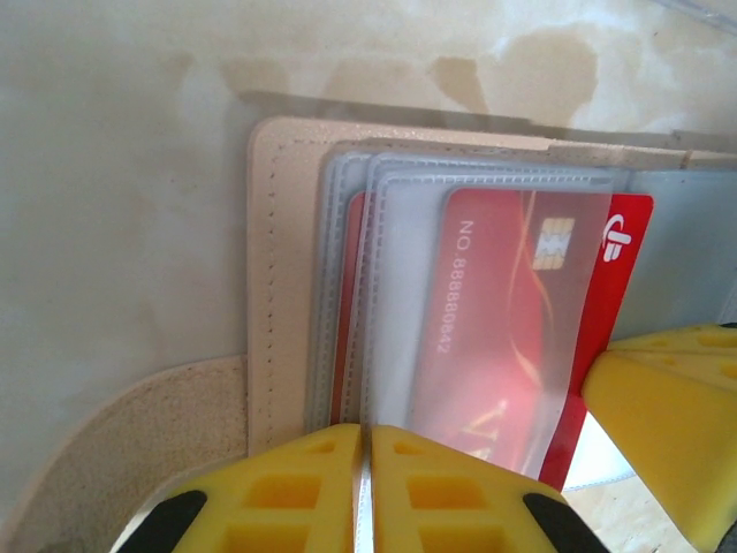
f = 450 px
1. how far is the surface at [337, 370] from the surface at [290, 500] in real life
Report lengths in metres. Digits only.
0.025
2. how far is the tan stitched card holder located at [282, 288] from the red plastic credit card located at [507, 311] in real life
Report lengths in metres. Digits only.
0.047
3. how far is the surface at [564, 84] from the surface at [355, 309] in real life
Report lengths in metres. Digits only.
0.062
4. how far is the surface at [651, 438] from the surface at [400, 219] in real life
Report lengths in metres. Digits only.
0.073
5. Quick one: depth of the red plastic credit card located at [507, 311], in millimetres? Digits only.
95
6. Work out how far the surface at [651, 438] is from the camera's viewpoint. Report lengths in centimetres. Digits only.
9.6
